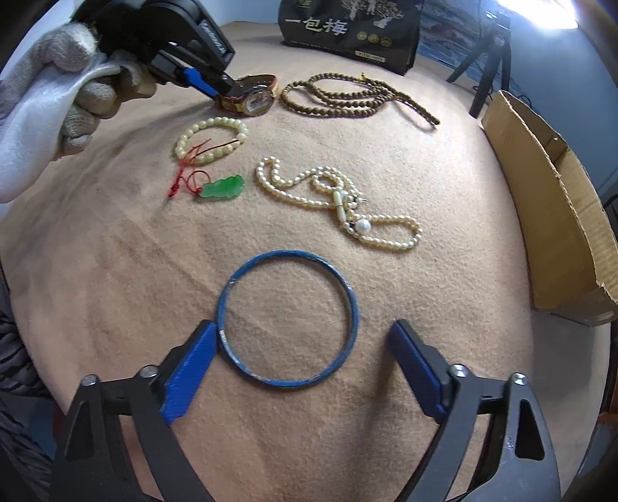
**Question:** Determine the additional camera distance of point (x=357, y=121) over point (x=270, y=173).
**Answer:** 1.2 in

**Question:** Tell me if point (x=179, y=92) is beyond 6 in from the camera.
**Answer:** Yes

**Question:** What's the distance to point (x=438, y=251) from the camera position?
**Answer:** 5.0 in

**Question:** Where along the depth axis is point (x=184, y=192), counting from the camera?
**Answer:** 5.6 in

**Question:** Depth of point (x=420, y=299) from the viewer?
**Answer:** 4.6 in

